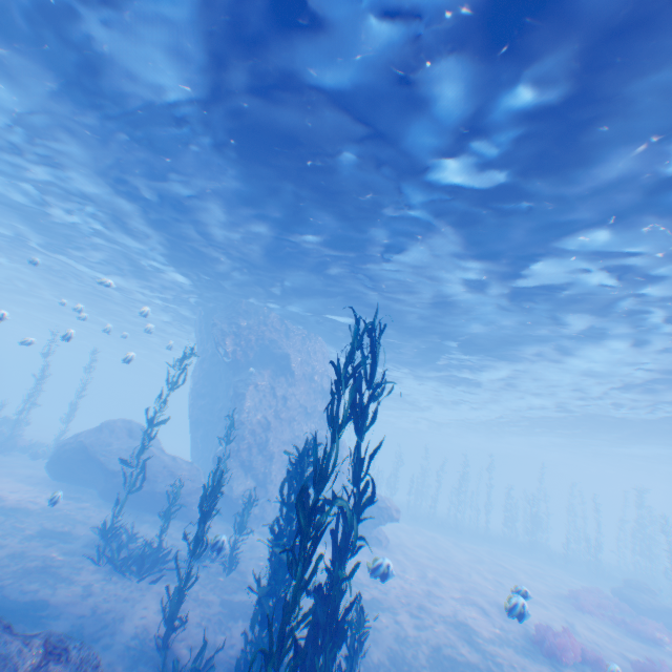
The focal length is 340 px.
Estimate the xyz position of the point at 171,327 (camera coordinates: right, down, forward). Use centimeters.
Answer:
(-1640, -89, 3353)

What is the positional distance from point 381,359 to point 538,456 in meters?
54.3

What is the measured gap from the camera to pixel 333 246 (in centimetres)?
1396

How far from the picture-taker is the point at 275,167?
34.8 ft

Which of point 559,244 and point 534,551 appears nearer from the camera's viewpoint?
point 559,244

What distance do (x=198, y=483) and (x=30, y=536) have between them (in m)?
6.83

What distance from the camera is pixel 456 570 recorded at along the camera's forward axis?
19797mm

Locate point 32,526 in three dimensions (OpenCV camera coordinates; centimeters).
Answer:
(-1085, 680, 1199)

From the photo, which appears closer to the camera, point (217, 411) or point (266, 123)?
point (266, 123)

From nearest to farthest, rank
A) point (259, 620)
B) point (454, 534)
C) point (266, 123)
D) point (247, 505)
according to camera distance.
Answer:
point (259, 620), point (266, 123), point (247, 505), point (454, 534)

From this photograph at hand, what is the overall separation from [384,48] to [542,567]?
3540 centimetres

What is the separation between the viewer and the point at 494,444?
62562 mm

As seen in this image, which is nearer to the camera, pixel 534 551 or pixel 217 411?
pixel 217 411

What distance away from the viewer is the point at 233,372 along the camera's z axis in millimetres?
22016

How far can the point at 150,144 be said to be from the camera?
1090cm

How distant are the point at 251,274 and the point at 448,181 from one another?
460 inches

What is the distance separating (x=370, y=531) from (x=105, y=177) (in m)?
21.8

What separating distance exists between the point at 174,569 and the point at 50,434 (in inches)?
1325

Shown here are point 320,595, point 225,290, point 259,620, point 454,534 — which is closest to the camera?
point 320,595

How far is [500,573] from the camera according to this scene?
70.9 ft

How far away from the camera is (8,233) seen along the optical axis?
20.5 meters

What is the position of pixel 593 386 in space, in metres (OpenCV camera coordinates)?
(17.23, 3.40, 22.45)

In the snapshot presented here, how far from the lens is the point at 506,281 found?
44.5 feet
